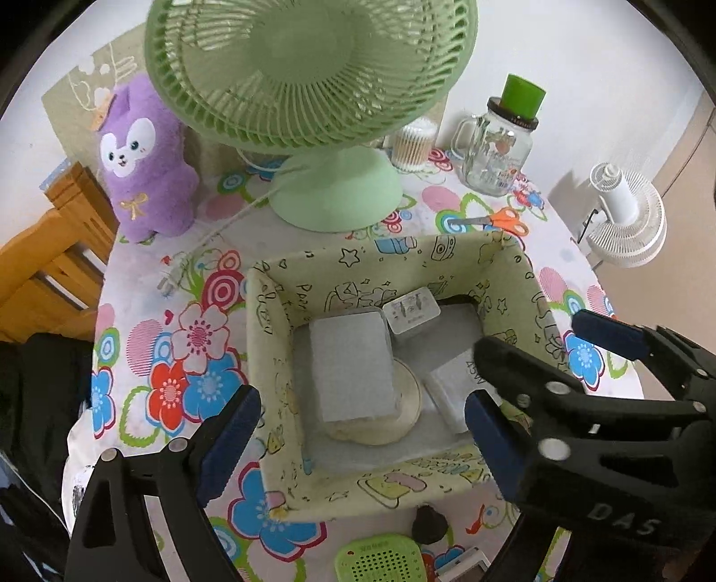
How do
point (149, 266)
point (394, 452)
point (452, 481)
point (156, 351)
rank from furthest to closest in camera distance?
point (149, 266) → point (156, 351) → point (394, 452) → point (452, 481)

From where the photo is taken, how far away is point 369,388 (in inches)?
7.10

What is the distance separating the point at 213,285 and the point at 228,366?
0.09 meters

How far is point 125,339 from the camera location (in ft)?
0.75

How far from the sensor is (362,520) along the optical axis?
18.0 centimetres

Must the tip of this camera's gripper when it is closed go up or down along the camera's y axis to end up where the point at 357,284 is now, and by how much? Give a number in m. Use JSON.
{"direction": "up", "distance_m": 0.054}

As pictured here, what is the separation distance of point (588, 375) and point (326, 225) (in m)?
0.36

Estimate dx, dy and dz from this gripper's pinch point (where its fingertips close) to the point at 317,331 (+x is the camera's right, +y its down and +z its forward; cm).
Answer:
(-3.1, -2.1, 6.7)

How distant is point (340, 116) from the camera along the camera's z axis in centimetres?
14.7

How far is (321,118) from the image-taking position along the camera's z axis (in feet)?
0.49

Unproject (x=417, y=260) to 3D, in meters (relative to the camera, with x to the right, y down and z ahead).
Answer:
(0.040, -0.036, 0.186)

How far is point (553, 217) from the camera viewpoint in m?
0.35

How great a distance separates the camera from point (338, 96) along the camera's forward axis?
0.423ft

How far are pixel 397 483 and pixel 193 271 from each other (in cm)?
29.0

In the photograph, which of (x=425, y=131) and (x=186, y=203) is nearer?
(x=186, y=203)

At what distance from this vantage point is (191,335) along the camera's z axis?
0.783 ft

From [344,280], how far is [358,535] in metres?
0.21

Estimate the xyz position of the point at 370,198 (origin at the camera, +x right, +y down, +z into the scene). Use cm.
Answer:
(1.1, -13.6, 30.7)

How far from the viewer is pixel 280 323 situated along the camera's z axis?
18.4 centimetres

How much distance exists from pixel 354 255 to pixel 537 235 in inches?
12.29

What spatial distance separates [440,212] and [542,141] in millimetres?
406

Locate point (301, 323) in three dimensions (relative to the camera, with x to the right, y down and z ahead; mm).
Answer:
(-49, 9, 226)

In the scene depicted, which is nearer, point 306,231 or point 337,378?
point 337,378

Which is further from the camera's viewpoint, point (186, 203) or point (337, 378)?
point (186, 203)

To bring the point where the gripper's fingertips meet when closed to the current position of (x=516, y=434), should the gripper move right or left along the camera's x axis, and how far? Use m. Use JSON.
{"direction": "right", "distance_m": 0.048}

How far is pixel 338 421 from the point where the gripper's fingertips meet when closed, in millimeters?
57

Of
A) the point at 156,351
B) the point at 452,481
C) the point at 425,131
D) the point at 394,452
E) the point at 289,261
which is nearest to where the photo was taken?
the point at 452,481
